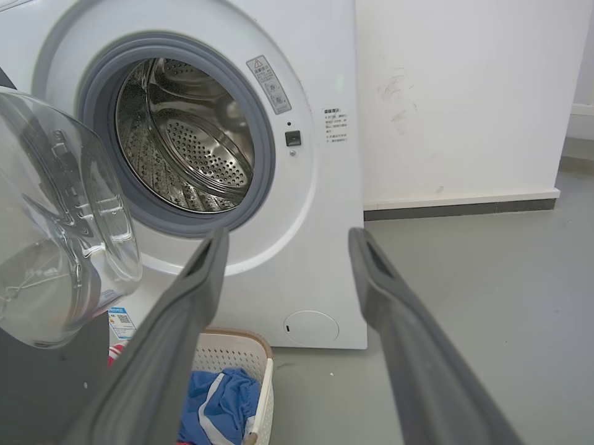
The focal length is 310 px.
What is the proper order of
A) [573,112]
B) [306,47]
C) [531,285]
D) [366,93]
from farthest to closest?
1. [573,112]
2. [366,93]
3. [531,285]
4. [306,47]

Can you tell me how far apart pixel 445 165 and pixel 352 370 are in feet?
2.366

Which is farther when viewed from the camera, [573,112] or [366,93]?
[573,112]

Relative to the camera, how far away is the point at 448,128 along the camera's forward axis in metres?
0.957

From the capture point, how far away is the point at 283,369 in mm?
666

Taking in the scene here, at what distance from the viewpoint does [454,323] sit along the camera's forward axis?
2.316 feet

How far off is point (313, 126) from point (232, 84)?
0.427 ft

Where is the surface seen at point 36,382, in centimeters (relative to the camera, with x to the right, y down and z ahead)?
(-21.4, 13.2, 23.4)

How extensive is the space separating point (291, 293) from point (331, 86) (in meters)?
0.371

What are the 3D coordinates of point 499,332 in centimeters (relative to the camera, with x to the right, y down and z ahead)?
(43.8, 23.8, 67.3)

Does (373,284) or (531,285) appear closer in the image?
(373,284)

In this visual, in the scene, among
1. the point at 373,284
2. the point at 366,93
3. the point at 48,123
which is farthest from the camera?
the point at 366,93

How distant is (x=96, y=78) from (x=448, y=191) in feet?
3.376

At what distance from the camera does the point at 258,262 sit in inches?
22.12

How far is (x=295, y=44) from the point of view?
379 millimetres

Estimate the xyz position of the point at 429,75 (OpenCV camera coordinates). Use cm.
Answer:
(38.4, -42.7, 89.0)

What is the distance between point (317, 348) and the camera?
69.9cm

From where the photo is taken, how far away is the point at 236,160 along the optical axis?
0.883 m

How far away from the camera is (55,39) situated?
0.414 meters

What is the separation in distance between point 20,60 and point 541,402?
1023mm

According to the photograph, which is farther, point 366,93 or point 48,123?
point 366,93

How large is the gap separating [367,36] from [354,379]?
34.79 inches

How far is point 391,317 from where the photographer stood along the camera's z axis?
78 millimetres
